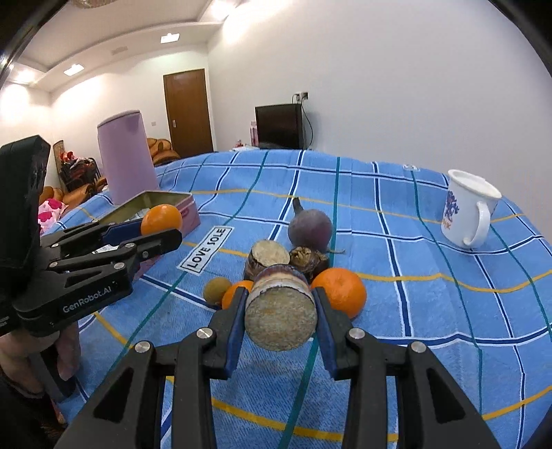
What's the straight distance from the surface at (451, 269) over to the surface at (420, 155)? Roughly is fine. 116 centimetres
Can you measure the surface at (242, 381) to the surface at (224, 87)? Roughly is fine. 392 centimetres
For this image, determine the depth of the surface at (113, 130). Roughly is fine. 32 centimetres
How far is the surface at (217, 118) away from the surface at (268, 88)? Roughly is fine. 199 centimetres
